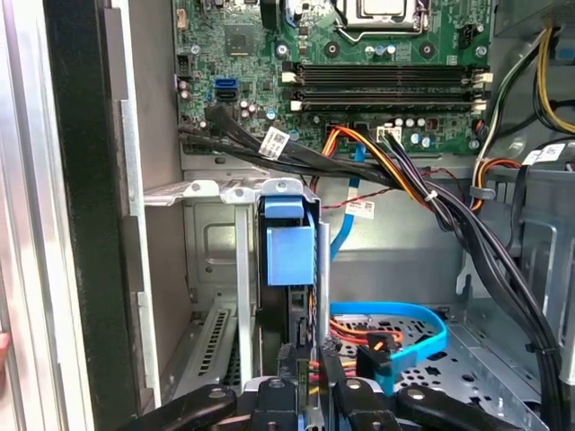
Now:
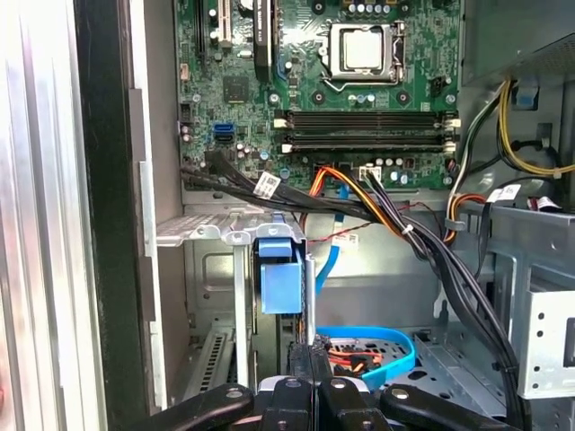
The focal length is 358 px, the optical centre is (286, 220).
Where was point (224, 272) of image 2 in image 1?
[227, 244]
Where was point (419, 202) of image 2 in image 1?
[441, 168]
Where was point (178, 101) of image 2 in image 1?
[175, 53]
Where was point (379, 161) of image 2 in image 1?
[399, 121]
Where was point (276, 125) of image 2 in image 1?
[284, 79]
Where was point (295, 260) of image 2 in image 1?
[306, 223]
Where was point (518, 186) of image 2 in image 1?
[562, 145]
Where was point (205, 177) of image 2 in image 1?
[205, 136]
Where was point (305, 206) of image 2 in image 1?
[317, 168]
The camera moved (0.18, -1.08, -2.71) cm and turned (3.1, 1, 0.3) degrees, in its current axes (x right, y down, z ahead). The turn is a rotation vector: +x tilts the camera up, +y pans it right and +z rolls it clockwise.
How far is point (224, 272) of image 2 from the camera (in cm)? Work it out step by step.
In image 1: (227, 244)
Lens distortion: small
Without the rotation = (227, 244) rotated by (-3.1, -1, -0.3) degrees = (220, 264)
Parallax in y = 264 - 272 = -8 px, too small to triangulate
Estimated depth: about 33.8 cm
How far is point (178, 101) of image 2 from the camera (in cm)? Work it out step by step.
In image 1: (175, 53)
Lens distortion: small
Without the rotation = (175, 53) rotated by (-3.1, -1, -0.3) degrees = (170, 76)
Parallax in y = 76 - 101 = -25 px
Pixels from centre = 76 - 220 = -144 px
Depth = (focal length * move down - pixels from centre * move ahead) / parallax = (358 * (-1.08) - (-144) * (-2.71)) / (-25) = (-386.64 - 390.24) / (-25) = -776.88 / (-25) = 31.1 cm
